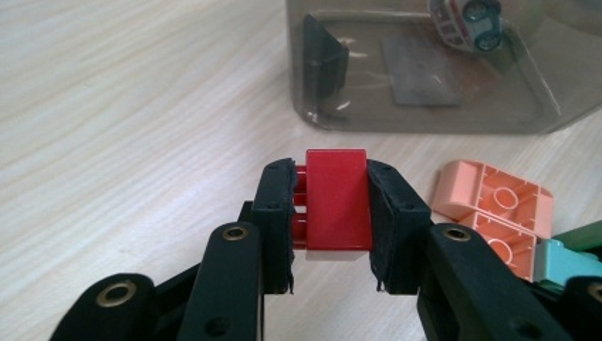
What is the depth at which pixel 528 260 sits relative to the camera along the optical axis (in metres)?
0.153

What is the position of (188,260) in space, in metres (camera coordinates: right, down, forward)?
(-0.061, 0.049, 0.167)

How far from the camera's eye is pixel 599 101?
0.177 m

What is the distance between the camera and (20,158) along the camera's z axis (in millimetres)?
190

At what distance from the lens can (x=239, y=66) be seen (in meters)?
0.235

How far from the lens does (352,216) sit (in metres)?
0.097

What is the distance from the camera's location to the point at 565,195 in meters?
0.198

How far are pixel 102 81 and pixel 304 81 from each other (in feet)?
0.509

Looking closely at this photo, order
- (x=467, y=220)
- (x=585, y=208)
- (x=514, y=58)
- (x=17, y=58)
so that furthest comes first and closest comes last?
(x=514, y=58) → (x=17, y=58) → (x=585, y=208) → (x=467, y=220)

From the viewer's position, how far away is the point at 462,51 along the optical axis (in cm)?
24.4

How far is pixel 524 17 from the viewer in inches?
10.99

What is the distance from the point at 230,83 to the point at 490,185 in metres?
0.185

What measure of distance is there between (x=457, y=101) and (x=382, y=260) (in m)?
0.184

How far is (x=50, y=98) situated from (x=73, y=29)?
7.2 cm

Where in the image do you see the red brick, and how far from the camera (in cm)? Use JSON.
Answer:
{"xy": [338, 198], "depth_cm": 10.2}

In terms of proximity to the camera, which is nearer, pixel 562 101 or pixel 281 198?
pixel 281 198

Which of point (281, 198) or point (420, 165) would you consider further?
point (420, 165)

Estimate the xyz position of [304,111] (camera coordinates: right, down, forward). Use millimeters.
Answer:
(2, -38, 198)
